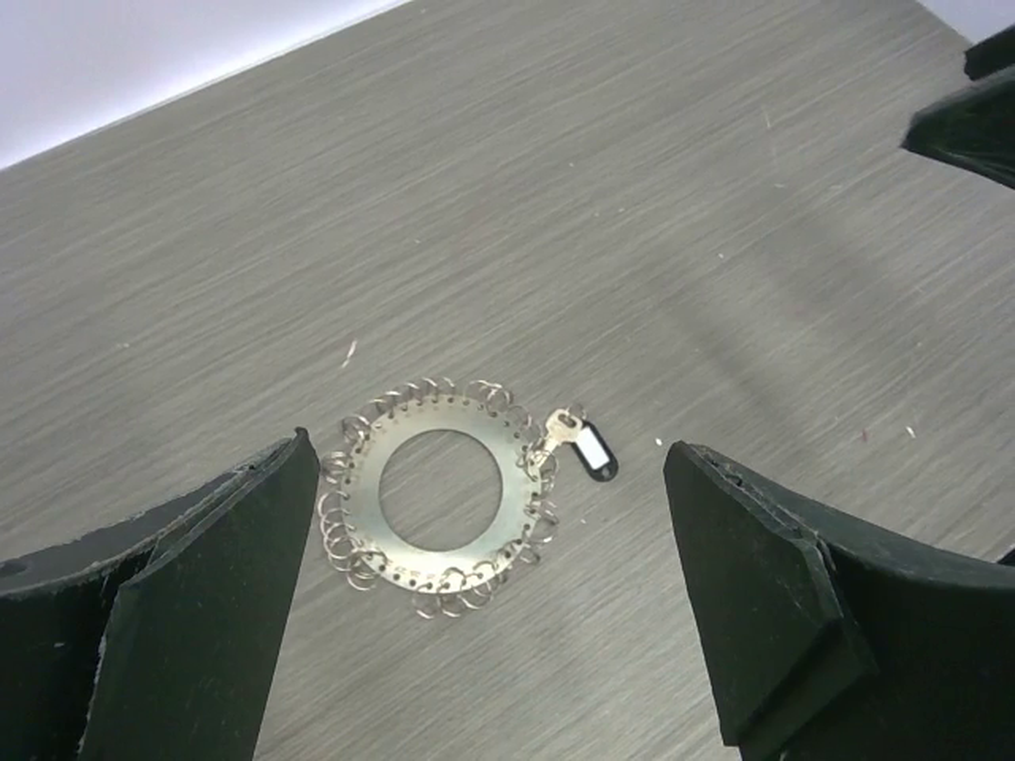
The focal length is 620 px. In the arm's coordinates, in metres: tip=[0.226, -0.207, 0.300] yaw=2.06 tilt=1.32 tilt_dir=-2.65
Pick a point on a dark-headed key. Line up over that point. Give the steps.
Dark-headed key: at (590, 449)
Where the gripper would land: (501, 599)
Gap right in the picture: about 0.063 m
Gap up in the picture: about 0.100 m
Picture right, in the arm's axes = (cos(yaw), sin(yaw)) = (cos(2.06), sin(2.06)) = (-0.470, 0.883)
Picture up, in the arm's axes = (-sin(yaw), cos(yaw)) = (-0.883, -0.470)
Move = gap right * picture right + gap up * picture up = 0.063 * (-0.470, 0.883) + 0.100 * (-0.883, -0.470) = (-0.118, 0.009) m
New position = tip + move = (0.226, -0.207) + (-0.118, 0.009) = (0.108, -0.198) m
Distance to move = sqrt((-0.118)^2 + 0.009^2) = 0.118 m
Lined up before moving (within 0.02 m)? 0.118 >= 0.02, so no
